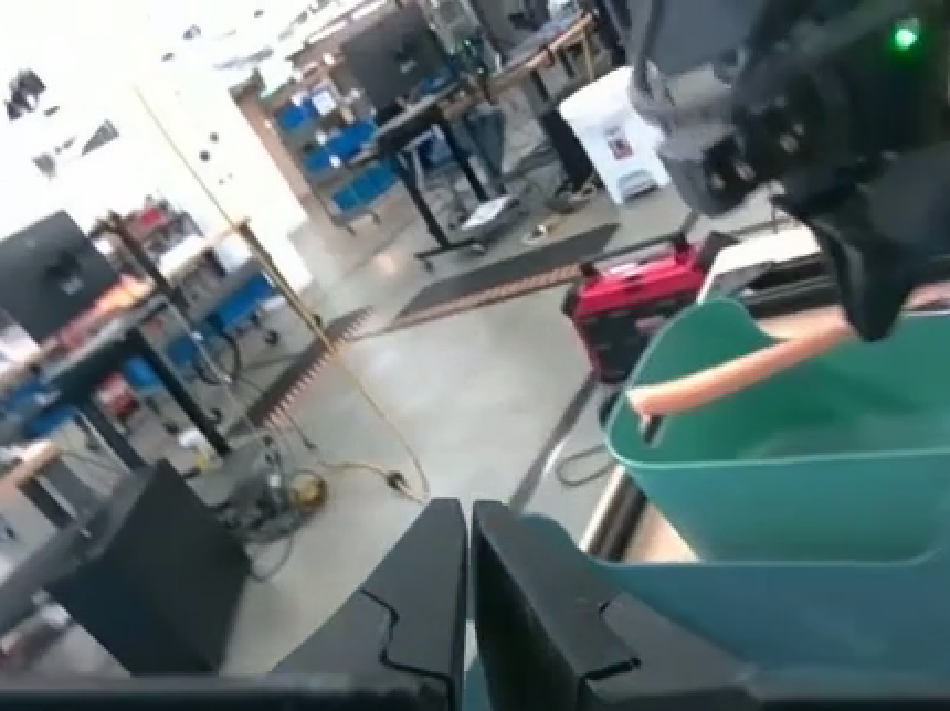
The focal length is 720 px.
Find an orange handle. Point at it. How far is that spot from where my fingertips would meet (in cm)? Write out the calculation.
Where the fingertips would meet: at (468, 529), depth ≈ 11.0 cm
Orange handle: at (677, 396), depth ≈ 37.6 cm
Forward = object depth - fingertip depth = 37.6 - 11.0 = 26.6 cm
Right of the fingertips ≈ 13.5 cm
Down from the fingertips ≈ -2.3 cm
Total distance = sqrt(forward^2 + right^2 + down^2) = sqrt(26.6^2 + 13.5^2 + (-2.3)^2) = 29.9 cm
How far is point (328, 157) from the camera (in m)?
5.874
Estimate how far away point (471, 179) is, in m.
4.898
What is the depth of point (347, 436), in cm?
335.1
